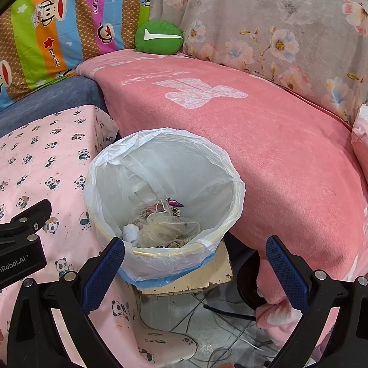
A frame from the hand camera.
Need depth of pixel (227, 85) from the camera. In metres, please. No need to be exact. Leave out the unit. 0.55
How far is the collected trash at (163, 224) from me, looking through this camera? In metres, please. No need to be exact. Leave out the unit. 0.38
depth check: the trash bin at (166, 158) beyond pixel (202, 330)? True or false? False.
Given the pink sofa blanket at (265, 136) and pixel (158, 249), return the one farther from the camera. pink sofa blanket at (265, 136)
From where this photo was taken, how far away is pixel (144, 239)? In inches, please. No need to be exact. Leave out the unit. 14
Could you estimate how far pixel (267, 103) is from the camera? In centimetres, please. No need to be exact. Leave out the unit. 48
